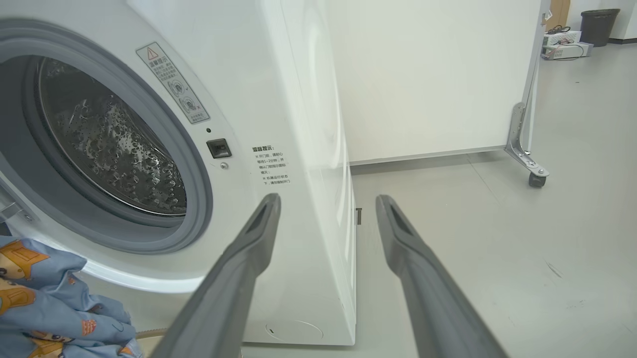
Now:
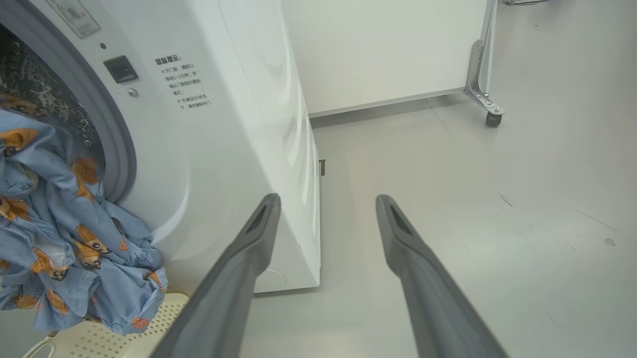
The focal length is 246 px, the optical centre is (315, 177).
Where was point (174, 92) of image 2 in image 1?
[262, 172]
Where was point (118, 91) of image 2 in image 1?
[212, 163]
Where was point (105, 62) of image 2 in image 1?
[207, 142]
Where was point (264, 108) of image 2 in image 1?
[325, 177]
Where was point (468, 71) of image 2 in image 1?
[508, 130]
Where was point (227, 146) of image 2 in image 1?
[295, 214]
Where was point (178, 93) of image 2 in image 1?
[265, 173]
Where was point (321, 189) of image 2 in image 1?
[357, 238]
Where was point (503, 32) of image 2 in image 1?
[543, 87]
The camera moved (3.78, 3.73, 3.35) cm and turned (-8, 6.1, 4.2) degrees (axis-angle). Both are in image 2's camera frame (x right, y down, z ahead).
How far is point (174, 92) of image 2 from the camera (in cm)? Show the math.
Match in image 1: (262, 172)
Lens distortion: small
Corrected for the turn = (262, 172) rotated by (8, -6.1, -4.2) degrees = (231, 142)
Shift in x = 231 - 174 = 57 px
Pixels from centre = 231 - 315 = -84 px
Depth = (focal length × move right - pixels from centre × move ahead) / shift = (246 × 3.78 - (-84) × 3.35) / 57 = (929.88 - (-281.4)) / 57 = 1211.28 / 57 = 21.3 cm
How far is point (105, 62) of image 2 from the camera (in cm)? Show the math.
Match in image 1: (207, 142)
Lens distortion: too large to triangulate
Depth ≈ 20.6 cm
